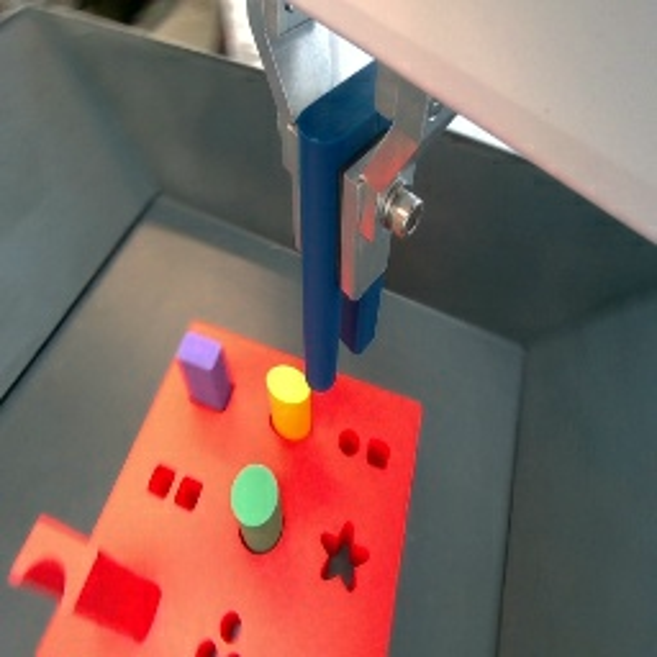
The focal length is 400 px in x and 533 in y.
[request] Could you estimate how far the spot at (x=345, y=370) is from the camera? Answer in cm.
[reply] 43.2 cm
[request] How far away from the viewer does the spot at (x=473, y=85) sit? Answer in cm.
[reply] 6.9 cm
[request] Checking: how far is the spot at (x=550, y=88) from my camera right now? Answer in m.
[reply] 0.062 m
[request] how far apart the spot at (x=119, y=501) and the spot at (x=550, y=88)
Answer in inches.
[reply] 13.7 in
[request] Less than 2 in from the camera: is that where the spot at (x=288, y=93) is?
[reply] no
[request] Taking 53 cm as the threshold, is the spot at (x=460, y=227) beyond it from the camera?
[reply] no
